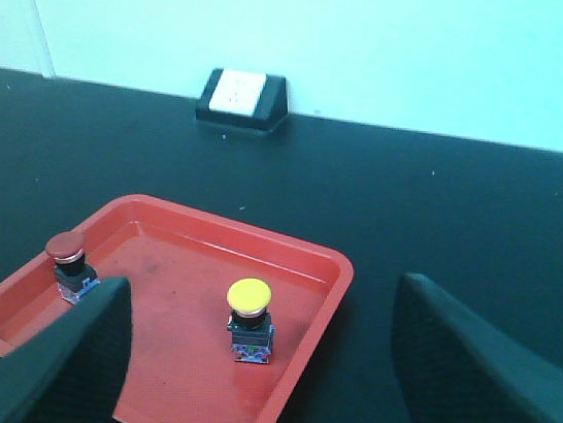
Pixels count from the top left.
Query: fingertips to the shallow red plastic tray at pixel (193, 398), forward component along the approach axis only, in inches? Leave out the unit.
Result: 9.9
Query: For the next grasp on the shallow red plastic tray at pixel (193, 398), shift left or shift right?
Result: left
